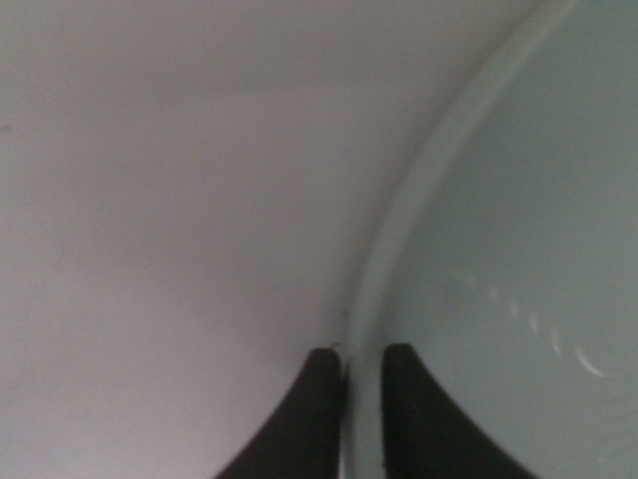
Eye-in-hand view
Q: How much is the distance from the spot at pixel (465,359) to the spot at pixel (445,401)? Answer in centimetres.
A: 4.2 centimeters.
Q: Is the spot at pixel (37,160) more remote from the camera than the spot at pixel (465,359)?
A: No.
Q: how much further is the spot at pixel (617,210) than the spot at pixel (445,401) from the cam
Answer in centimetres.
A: 3.5 centimeters.
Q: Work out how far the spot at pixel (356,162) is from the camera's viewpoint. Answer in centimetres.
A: 12.2 centimeters.
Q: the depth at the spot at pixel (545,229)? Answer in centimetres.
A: 12.5 centimeters.
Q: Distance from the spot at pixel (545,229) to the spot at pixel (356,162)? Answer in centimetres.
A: 4.2 centimeters.
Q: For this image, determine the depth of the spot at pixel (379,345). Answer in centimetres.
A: 12.5 centimeters.
